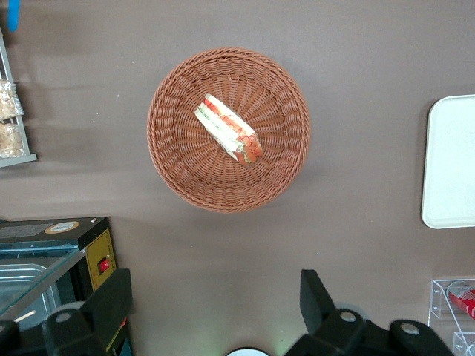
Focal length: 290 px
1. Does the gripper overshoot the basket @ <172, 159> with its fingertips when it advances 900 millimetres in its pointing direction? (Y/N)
Y.
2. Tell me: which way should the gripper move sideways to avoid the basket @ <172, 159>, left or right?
Right.
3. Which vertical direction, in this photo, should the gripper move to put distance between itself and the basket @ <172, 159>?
Down.
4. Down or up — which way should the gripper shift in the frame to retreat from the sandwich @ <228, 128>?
Down.
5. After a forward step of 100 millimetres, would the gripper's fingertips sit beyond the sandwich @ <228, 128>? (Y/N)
N.
